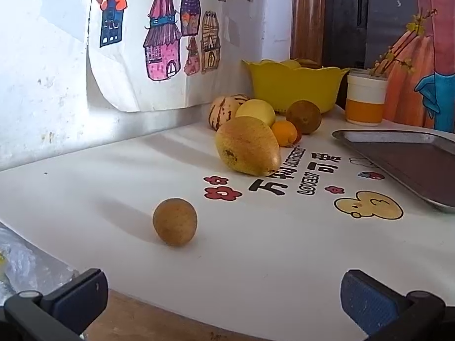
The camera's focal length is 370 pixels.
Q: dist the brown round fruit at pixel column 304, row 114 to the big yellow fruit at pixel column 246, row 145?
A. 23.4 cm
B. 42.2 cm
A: A
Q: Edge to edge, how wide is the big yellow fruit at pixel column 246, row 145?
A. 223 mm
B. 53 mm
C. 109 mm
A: B
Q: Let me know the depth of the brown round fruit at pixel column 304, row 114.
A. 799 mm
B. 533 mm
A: B
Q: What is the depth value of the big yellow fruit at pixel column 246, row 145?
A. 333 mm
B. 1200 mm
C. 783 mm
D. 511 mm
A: A
